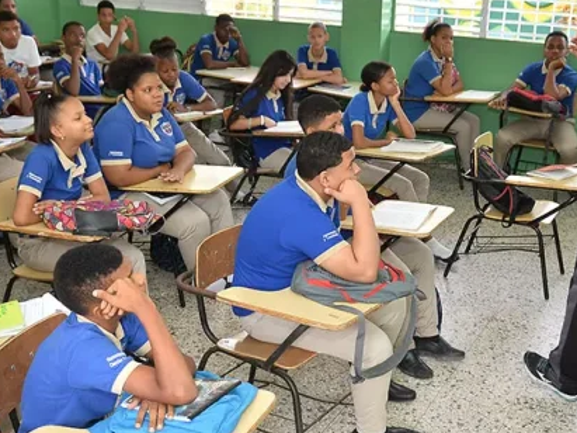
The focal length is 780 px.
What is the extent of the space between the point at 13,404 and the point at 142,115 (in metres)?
2.20

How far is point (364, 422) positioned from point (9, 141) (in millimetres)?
2819

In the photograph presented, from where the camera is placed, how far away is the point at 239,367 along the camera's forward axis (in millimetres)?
3224

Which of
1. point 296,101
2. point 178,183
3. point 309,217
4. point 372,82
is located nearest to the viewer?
point 309,217

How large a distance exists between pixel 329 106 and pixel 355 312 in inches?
61.8

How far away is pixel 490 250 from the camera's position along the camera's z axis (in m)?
4.75

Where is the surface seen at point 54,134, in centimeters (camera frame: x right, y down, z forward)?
(-102, -36, 342)

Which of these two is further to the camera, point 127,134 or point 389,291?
point 127,134

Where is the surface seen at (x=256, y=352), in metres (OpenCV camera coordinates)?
(-0.11, 0.46, 2.62)

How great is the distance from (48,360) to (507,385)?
2.09 meters

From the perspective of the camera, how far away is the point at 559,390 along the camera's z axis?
3.10 m

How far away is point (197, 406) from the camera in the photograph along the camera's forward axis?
1.83 meters

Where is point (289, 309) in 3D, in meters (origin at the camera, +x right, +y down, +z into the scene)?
(0.01, 0.29, 2.41)

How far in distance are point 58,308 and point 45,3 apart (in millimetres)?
6544

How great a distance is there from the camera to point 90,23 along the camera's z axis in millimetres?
8385

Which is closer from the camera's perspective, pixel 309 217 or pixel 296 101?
pixel 309 217

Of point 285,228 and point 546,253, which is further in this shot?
point 546,253

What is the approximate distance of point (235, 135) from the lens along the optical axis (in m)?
4.92

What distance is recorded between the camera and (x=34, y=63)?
669 centimetres

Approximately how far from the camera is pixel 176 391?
1.82 m

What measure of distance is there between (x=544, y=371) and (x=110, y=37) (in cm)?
567

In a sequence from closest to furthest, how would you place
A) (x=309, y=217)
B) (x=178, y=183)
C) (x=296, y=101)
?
(x=309, y=217)
(x=178, y=183)
(x=296, y=101)

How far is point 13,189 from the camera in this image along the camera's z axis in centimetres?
349
